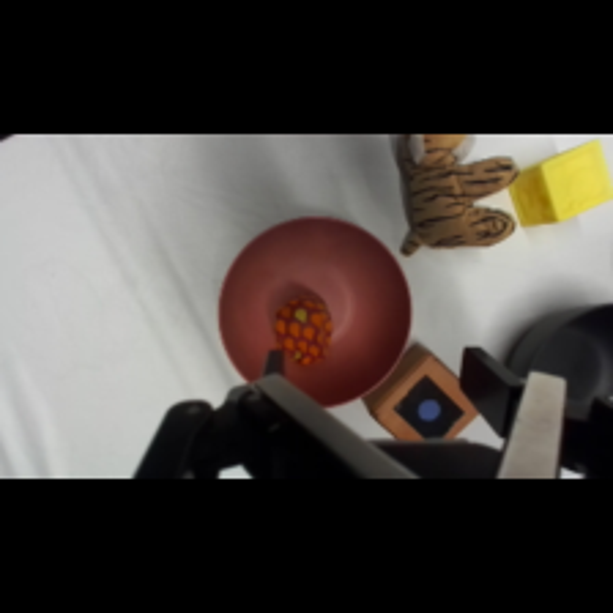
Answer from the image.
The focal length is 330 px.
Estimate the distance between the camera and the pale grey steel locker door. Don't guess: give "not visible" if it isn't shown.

not visible

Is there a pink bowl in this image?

yes

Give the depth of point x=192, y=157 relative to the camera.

Close to 32.6 cm.

